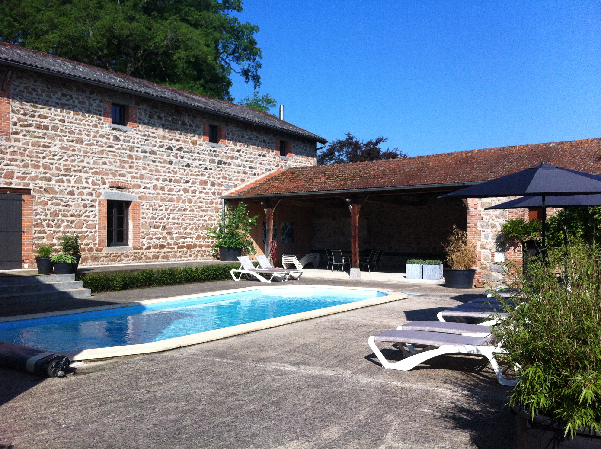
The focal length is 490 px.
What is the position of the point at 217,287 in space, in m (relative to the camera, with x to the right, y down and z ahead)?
(-1.79, 1.35, 10.54)

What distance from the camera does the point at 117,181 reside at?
12453 mm

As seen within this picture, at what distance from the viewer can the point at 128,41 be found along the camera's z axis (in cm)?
2130

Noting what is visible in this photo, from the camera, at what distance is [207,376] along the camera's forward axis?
4.05 m

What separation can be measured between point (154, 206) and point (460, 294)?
27.4 feet

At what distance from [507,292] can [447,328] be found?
1.33m

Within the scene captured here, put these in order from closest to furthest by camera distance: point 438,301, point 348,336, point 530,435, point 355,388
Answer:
point 530,435, point 355,388, point 348,336, point 438,301

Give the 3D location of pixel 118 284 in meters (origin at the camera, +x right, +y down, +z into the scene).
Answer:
(-3.69, 1.22, 9.91)

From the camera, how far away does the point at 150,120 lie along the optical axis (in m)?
13.3

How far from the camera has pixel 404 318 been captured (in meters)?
6.69

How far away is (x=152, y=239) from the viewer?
13.3m

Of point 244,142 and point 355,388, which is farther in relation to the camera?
point 244,142

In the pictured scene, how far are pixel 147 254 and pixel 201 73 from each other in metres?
13.1

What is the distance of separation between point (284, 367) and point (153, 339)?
2.50 meters

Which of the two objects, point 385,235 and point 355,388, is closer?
point 355,388

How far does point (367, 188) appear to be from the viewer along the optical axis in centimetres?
1233

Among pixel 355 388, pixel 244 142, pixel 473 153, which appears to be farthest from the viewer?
pixel 244 142

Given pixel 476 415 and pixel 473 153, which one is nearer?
pixel 476 415

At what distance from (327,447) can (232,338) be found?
2929mm

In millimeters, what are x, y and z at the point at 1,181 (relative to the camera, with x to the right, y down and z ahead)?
(-6253, -909, 10203)

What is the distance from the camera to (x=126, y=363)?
4465 mm

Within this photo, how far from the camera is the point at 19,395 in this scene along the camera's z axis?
3568mm

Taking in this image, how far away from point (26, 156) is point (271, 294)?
613 centimetres
